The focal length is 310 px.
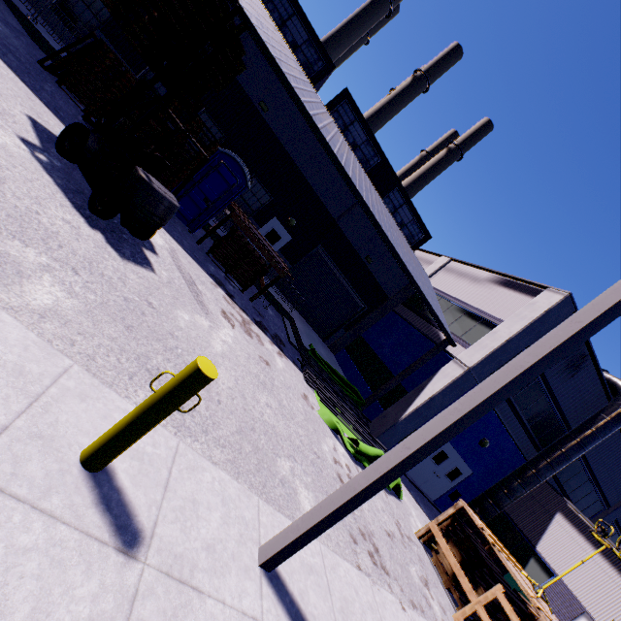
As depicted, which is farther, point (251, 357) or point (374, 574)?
point (251, 357)

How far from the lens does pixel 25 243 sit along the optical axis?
3.66 metres

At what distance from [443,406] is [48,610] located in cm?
1394

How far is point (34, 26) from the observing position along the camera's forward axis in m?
10.4

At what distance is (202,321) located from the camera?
654cm

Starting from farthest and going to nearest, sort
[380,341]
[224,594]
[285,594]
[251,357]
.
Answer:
[380,341] → [251,357] → [285,594] → [224,594]

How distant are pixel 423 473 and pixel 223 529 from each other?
1468 cm

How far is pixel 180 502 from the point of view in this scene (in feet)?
9.40

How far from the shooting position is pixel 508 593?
7.74m

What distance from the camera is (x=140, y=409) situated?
231cm

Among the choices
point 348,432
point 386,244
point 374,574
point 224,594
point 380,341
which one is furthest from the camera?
point 380,341

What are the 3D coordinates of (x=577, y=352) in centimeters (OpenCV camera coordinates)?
(1212, 191, 1408)

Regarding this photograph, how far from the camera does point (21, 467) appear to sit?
2.01 m

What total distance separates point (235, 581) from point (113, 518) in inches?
51.0

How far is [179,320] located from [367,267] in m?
14.4

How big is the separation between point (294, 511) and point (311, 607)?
131 cm

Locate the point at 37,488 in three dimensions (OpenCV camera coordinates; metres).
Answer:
(-1.76, 1.15, 2.01)

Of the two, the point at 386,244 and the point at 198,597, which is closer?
the point at 198,597

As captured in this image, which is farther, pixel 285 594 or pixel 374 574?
pixel 374 574

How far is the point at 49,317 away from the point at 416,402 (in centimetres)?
1305

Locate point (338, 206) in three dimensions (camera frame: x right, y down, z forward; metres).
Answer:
(1.52, -5.75, 17.11)

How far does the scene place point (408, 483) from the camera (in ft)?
45.4

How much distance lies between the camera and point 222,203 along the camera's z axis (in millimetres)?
10898
